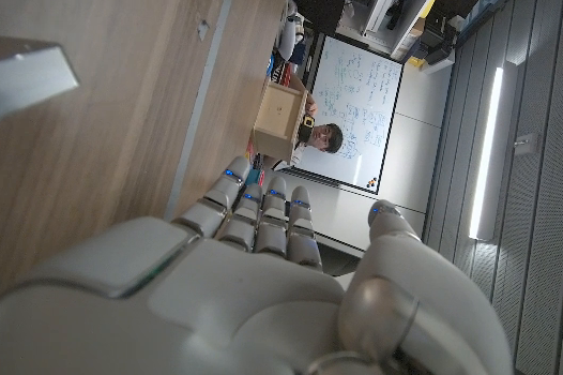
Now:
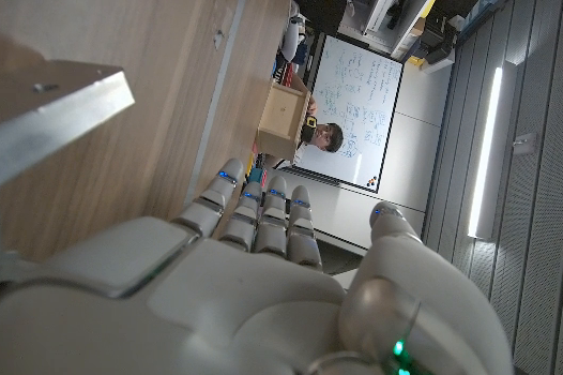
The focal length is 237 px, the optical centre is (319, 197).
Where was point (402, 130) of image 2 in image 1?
[403, 131]
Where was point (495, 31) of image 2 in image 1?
[495, 31]
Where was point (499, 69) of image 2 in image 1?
[499, 69]
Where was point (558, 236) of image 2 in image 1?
[560, 237]
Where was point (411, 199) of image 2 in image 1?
[411, 201]
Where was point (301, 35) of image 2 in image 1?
[299, 35]
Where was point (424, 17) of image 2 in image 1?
[424, 17]
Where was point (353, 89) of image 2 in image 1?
[353, 90]
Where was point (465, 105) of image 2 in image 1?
[465, 106]
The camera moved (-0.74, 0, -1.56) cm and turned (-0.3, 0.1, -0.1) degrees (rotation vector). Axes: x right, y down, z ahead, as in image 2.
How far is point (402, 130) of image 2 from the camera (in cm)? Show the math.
Same point in image 1: (403, 131)
Lens distortion: small
With the camera's turn undone = (403, 131) rotated by (0.3, -0.1, 0.1) degrees = (403, 130)
Shift in x = 403 - 402 = 1 px, too small to triangulate
Depth by eye ≈ 240.1 cm
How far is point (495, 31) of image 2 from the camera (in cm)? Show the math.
Same point in image 1: (495, 31)
Lens distortion: small, but non-square pixels can throw off triangulation
Depth by eye ≈ 207.9 cm
